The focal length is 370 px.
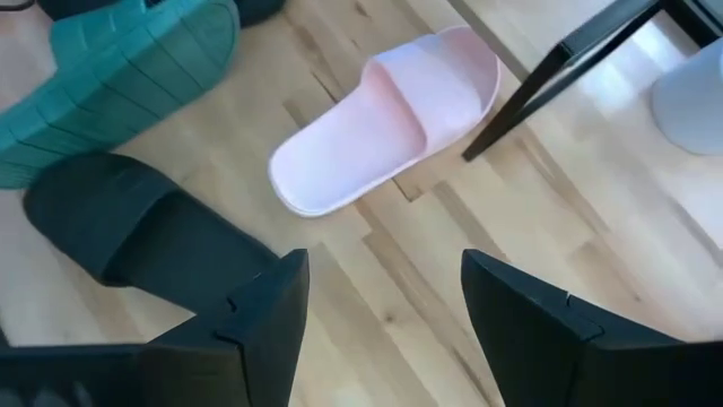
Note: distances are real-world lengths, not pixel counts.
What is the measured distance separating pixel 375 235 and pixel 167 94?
23.0cm

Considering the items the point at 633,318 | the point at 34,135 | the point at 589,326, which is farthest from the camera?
the point at 633,318

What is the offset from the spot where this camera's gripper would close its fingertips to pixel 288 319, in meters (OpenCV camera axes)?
(-0.027, 0.008, -0.026)

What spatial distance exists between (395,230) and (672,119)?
295mm

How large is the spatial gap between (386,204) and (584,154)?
0.681 feet

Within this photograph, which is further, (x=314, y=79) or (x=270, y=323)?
(x=314, y=79)

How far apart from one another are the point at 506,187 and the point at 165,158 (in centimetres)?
33.3

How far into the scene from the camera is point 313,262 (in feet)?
1.119

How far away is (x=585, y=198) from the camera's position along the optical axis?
36.0 cm

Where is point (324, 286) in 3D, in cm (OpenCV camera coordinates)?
(-3.2, 7.6, 33.7)

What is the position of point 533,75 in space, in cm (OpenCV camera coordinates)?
(10.3, -7.6, 21.7)

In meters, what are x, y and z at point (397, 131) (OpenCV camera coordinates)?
(0.034, -0.066, 0.337)

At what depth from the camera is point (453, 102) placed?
32.1 centimetres

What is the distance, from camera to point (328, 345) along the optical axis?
1.076 feet

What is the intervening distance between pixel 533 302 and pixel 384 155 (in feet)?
0.893

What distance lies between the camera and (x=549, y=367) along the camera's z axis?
66 mm

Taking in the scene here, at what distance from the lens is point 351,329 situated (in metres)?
0.331

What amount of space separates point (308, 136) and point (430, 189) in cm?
12.7

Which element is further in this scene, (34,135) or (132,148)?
(132,148)

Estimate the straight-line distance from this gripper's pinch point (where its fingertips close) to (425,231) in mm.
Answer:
246

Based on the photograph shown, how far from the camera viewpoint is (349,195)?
0.327 meters

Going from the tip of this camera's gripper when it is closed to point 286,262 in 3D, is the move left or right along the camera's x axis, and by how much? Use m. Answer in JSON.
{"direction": "left", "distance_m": 0.030}

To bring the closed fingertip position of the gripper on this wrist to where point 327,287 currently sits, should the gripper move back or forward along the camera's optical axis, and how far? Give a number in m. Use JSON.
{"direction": "forward", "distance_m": 0.228}

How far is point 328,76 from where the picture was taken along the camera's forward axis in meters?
0.376

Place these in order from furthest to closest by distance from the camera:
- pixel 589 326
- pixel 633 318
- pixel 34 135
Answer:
pixel 633 318 > pixel 34 135 > pixel 589 326

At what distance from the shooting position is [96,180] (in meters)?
0.304

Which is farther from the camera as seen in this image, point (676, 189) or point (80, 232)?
point (676, 189)
